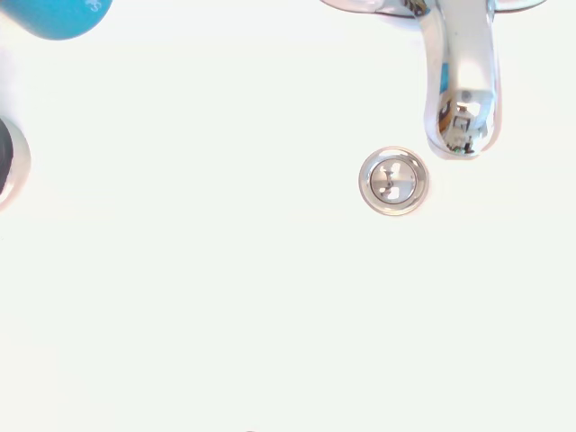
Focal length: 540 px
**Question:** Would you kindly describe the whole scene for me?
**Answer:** The view looks down on a smooth white surface, which appears to be a sink, with a shiny chrome faucet at the upper right and a round metal drain near its tip. A rounded blue object is partly visible in the top left corner, and part of a dark and silvery rounded object shows at the left edge.

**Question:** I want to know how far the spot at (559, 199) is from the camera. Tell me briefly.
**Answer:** Looks like 0.445 m.

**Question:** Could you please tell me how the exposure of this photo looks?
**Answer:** Very bright and overexposed.

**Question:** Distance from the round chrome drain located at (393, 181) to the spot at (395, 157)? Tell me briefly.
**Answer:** They're about 0.021 m apart.

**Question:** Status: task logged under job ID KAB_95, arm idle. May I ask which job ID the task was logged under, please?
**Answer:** The task was logged under job ID KAB_95.

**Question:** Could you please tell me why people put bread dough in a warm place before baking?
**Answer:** Warmth helps the yeast work faster so the dough rises.

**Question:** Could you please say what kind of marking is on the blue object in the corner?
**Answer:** A small, pale marking.

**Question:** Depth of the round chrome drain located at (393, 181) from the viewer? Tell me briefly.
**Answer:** Depth: 0.452 m.

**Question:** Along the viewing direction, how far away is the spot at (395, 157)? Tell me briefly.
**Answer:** The spot at (395, 157) sits about 0.453 m away.

